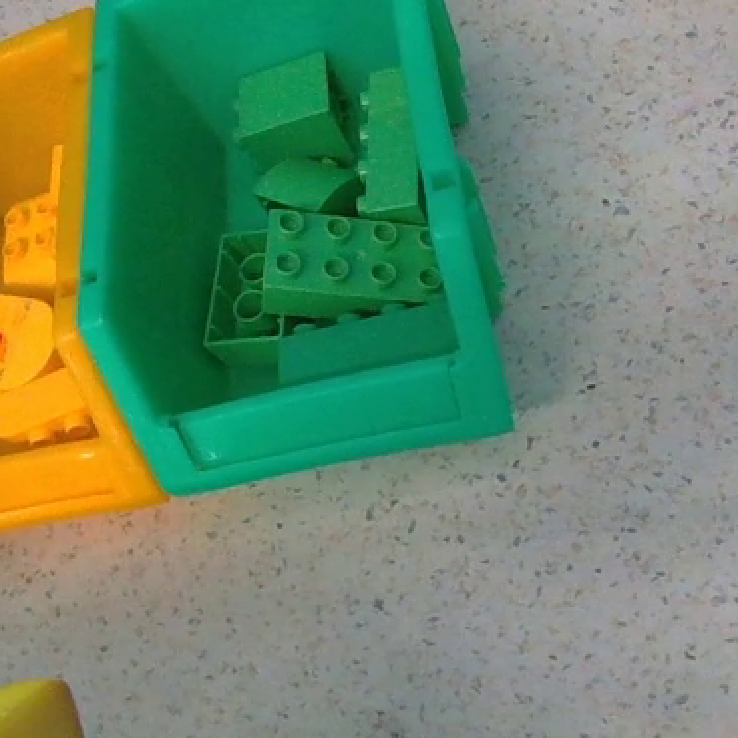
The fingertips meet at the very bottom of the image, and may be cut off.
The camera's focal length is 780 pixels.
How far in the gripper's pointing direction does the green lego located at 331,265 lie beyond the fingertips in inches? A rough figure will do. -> About 8 in
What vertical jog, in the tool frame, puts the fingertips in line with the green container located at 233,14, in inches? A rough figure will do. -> Up 3 in
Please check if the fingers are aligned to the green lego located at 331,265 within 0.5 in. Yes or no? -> No
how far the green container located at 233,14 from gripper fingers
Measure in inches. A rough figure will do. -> About 11 in
